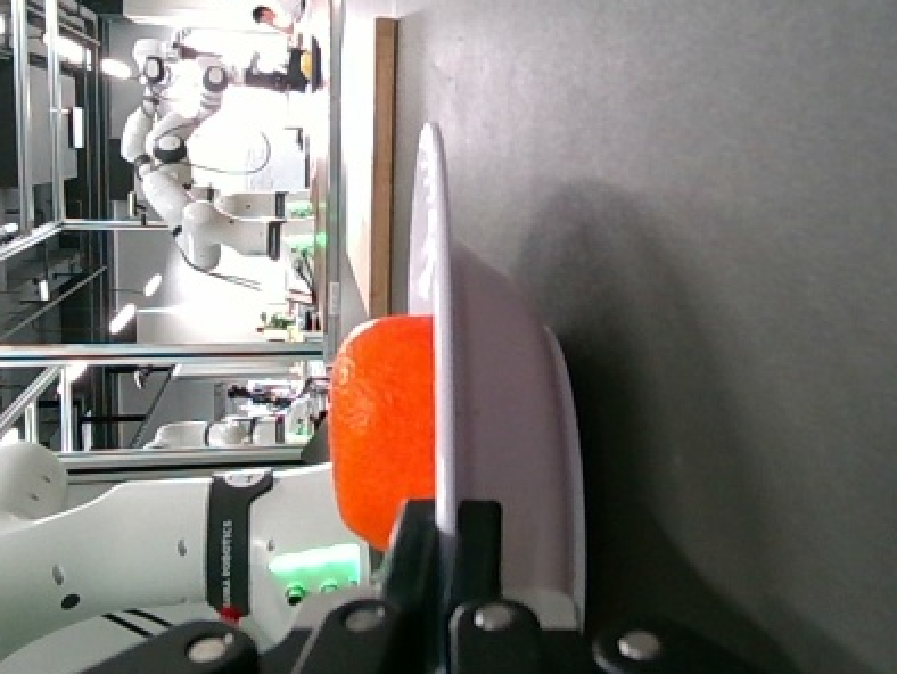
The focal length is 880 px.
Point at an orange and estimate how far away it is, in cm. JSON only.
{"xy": [383, 420], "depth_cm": 21.9}
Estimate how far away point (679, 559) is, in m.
0.18
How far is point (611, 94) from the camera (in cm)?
21.8
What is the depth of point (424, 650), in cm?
13.1
